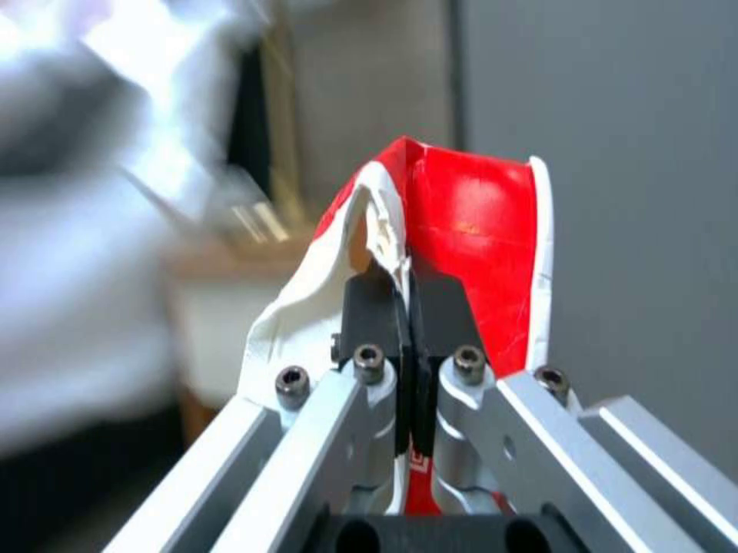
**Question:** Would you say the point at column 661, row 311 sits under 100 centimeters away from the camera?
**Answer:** Yes.

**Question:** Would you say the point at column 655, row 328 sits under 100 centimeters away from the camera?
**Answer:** Yes.

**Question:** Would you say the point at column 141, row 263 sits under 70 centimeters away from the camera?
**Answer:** Yes.

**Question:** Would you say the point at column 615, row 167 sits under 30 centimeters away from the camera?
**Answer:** No.

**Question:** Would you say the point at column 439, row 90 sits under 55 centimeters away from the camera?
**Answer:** No.

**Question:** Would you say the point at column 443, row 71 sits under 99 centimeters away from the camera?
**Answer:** Yes.

